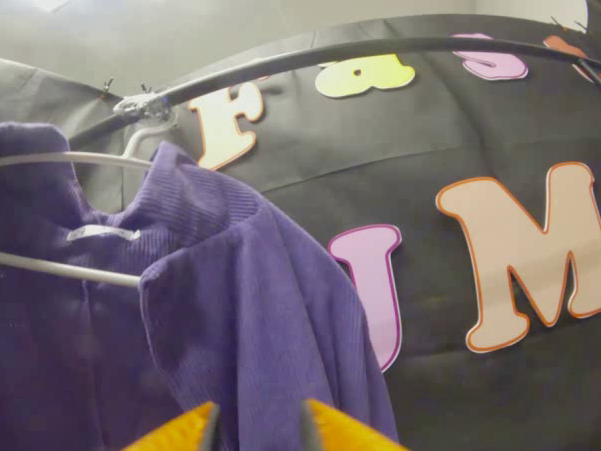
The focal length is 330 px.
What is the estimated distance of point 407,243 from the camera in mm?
482

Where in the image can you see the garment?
[255, 324]

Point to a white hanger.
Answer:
[35,248]

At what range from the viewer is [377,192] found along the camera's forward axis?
1.741 ft

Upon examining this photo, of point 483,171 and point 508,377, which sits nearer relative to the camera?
point 508,377

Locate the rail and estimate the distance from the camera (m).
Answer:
(333, 55), 0.223 m

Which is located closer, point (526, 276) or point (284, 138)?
point (526, 276)

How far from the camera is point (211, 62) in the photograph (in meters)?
1.00

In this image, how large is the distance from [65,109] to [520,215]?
110.2cm

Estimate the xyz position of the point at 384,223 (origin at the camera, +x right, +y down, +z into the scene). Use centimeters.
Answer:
(13.7, -0.6, 50.7)

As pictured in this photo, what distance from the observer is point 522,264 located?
398 millimetres

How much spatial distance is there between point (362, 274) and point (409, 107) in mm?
396

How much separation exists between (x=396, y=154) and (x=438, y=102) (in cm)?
18.8

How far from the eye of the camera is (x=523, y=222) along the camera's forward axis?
0.41 meters

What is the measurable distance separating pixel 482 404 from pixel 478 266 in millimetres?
237

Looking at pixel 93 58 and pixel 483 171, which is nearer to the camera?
pixel 483 171

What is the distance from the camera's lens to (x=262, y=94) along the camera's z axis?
0.73 metres

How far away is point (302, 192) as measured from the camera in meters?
0.58

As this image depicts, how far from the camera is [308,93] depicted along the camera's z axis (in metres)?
0.69

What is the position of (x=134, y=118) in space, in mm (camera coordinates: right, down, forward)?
(-136, -110, 233)
